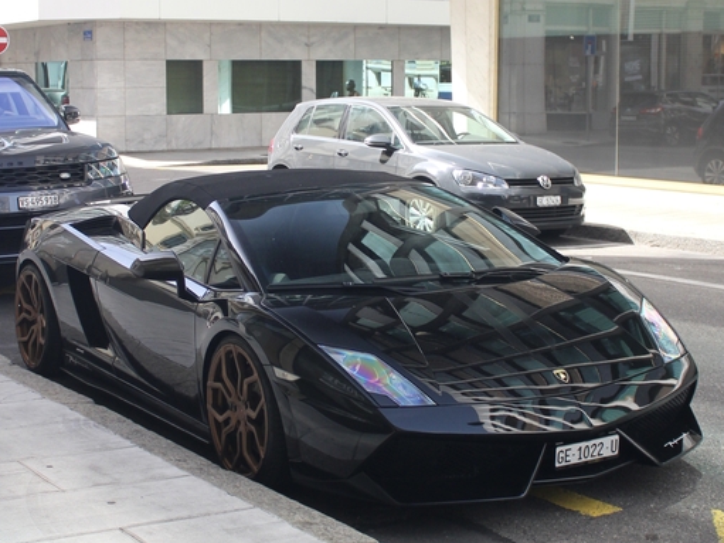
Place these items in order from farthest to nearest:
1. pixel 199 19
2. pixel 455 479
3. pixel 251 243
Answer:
pixel 199 19
pixel 251 243
pixel 455 479

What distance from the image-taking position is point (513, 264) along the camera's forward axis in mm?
5820

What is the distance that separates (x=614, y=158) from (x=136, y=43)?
16200 millimetres

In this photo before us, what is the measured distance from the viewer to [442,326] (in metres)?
4.92

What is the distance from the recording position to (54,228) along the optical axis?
282 inches

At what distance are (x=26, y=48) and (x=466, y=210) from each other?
30522 millimetres

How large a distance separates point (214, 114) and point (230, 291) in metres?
28.5

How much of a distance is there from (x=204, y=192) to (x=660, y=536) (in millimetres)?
2756

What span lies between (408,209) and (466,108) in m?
9.43

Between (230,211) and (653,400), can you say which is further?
(230,211)

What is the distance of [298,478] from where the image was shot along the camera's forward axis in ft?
15.9

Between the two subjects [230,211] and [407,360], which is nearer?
[407,360]

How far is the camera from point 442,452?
451cm

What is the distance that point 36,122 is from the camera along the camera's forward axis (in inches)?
443

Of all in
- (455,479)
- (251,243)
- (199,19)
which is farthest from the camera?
(199,19)

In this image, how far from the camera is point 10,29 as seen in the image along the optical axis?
34877 mm

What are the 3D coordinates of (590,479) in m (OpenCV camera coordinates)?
(0.88, 0.81, 4.79)

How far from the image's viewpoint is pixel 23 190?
973 centimetres

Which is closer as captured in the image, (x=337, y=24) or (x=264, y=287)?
(x=264, y=287)

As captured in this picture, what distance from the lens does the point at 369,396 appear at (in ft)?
14.9

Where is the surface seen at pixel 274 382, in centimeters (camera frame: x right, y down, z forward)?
(-35, 43, 485)

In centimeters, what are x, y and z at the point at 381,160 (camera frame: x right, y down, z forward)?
(23, -127, 1412)

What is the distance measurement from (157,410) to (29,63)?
100ft
